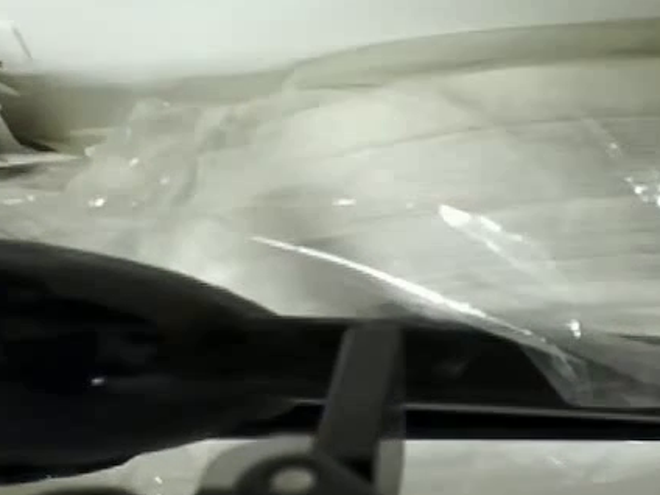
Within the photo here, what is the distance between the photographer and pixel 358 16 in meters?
0.246

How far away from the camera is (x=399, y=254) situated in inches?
8.72

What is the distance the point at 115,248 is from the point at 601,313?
103 mm

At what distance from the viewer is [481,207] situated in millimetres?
222

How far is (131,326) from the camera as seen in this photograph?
0.696 feet

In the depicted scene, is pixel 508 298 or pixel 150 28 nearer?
pixel 508 298

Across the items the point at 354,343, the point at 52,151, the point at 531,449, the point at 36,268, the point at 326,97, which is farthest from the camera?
the point at 531,449

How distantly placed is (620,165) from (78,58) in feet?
0.407

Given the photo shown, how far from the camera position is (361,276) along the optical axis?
8.81 inches

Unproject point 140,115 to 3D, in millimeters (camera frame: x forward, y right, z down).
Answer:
(267, -42, -30)

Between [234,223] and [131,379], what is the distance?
3.9cm

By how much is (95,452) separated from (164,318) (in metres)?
0.029

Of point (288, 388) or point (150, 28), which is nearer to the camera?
point (288, 388)

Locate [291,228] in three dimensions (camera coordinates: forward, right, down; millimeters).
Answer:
(228, -7, -4)

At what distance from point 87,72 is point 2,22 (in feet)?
0.092

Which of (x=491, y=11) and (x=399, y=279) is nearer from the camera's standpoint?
(x=399, y=279)

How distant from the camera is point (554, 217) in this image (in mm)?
220

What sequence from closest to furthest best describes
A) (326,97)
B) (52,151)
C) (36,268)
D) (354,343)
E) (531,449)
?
(354,343) → (36,268) → (326,97) → (52,151) → (531,449)

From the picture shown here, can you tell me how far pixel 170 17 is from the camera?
0.248 metres

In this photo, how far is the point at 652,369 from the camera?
0.214 metres

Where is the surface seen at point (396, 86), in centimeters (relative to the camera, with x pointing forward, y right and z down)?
(24.3, 1.4, -3.4)

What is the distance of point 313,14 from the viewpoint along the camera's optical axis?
0.807 feet

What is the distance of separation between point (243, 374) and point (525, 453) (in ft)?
0.745
